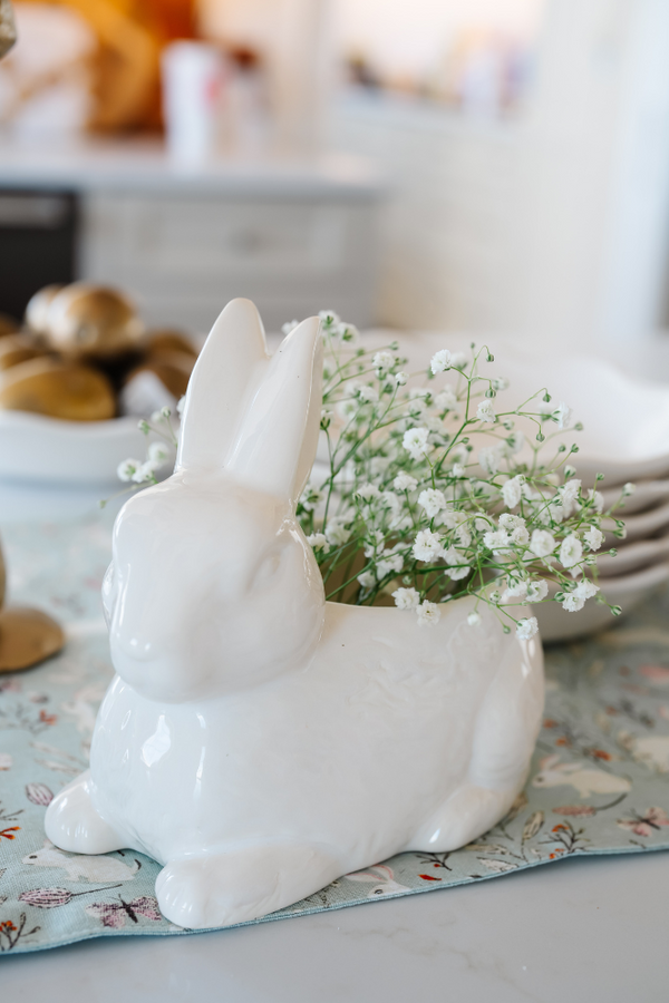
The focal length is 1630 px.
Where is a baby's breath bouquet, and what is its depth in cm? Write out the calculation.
Position in the image: (439, 489)
Endpoints: (163, 409), (613, 552)
Apparent size = √((613 − 163)² + (552 − 409)²) = 472 px
Real size ≈ 15.5 cm
Distance from the camera = focal length × real size / apparent size = 1630 × 15.5 / 472 = 53.5 cm
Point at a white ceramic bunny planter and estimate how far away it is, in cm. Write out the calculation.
Position in the image: (278, 674)
Endpoints: (220, 318), (327, 884)
Apparent size = √((327 − 220)² + (884 − 318)²) = 576 px
Real size ≈ 16.9 cm
Distance from the camera = focal length × real size / apparent size = 1630 × 16.9 / 576 = 47.8 cm
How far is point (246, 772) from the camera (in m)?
0.474
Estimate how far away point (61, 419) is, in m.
0.806
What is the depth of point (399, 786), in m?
0.496
